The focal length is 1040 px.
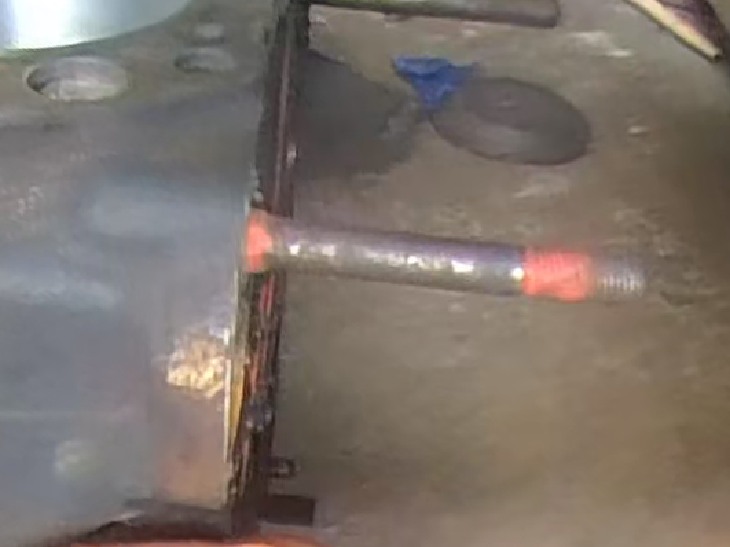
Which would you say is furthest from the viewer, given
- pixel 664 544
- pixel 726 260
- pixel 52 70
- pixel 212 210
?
pixel 726 260

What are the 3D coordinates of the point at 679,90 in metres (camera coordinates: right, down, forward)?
(0.302, -0.176, 1.011)

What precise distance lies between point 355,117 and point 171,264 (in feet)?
2.136

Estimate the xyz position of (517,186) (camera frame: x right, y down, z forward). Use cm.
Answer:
(11.9, -6.8, 82.1)

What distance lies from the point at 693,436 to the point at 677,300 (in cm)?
14.3

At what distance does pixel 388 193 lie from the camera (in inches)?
31.50

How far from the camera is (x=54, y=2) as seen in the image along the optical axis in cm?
29.6

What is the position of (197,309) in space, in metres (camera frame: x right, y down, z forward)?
(-0.030, 0.006, 0.183)

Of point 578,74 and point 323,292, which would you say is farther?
point 578,74

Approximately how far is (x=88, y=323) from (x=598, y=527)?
412mm

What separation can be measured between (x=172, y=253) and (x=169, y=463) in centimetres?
4.3

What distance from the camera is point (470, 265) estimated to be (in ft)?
0.632

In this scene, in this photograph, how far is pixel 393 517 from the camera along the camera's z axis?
522 mm

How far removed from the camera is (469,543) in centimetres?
51.8

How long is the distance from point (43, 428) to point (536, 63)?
878mm

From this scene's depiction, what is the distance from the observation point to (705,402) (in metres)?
0.638

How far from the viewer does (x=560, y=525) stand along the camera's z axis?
0.537 meters

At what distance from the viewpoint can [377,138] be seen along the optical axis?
32.42 inches

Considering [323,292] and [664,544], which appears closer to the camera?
[664,544]

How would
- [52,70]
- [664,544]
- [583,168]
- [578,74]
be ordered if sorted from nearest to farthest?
1. [52,70]
2. [664,544]
3. [583,168]
4. [578,74]

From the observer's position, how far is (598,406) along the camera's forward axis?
0.617 m

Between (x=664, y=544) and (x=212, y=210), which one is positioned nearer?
(x=212, y=210)

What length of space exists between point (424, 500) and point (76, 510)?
34.1cm
